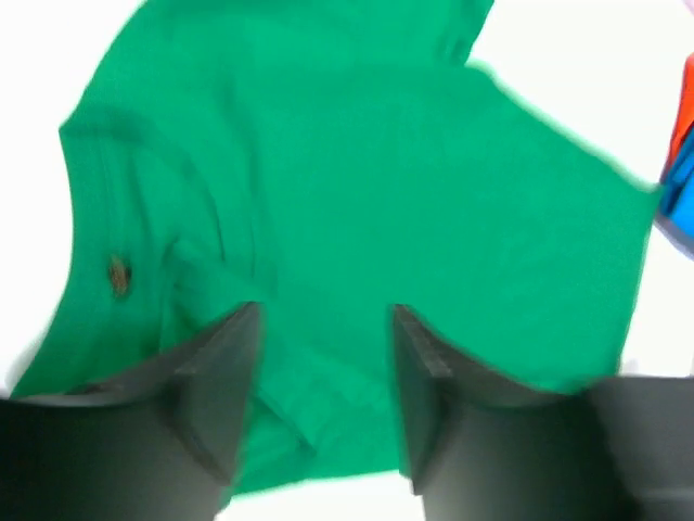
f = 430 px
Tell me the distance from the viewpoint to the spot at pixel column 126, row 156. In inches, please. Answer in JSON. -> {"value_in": 8.6}
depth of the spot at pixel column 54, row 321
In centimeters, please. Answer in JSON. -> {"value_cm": 20.6}
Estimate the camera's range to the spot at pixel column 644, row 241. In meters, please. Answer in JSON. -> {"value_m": 0.538}
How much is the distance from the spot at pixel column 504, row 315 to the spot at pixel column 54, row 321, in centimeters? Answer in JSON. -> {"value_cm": 35.2}
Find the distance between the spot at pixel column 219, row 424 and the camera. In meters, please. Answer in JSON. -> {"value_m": 0.079}
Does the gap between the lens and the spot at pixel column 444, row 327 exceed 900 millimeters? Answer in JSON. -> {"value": false}
